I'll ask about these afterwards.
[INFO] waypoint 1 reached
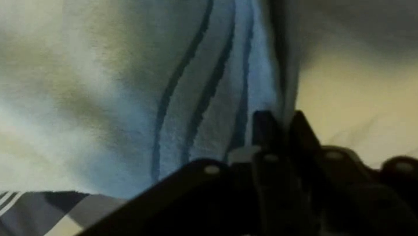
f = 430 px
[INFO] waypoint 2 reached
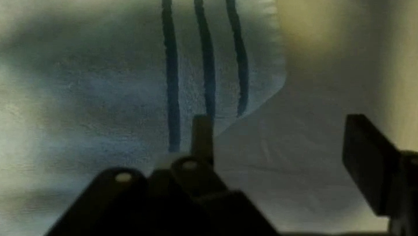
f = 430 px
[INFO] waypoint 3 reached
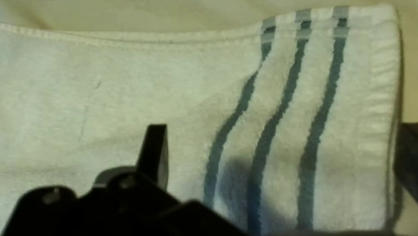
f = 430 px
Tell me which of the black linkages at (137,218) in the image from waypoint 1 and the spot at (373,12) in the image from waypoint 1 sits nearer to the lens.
The black linkages at (137,218) in the image from waypoint 1, I think.

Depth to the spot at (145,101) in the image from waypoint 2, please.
29.1cm.

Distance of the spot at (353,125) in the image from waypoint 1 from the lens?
I'd estimate 38.9cm.

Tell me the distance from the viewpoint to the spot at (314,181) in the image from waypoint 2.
Around 33.8cm.

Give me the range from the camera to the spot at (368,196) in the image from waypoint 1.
I'd say 10.3cm.

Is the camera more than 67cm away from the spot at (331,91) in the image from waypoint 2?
no

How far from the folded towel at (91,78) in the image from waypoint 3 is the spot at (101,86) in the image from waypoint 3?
The distance is about 1.2cm.

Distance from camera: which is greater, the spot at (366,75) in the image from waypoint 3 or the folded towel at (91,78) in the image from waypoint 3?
Farther: the folded towel at (91,78) in the image from waypoint 3

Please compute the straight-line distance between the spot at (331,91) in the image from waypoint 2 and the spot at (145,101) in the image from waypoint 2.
They're about 14.5cm apart.

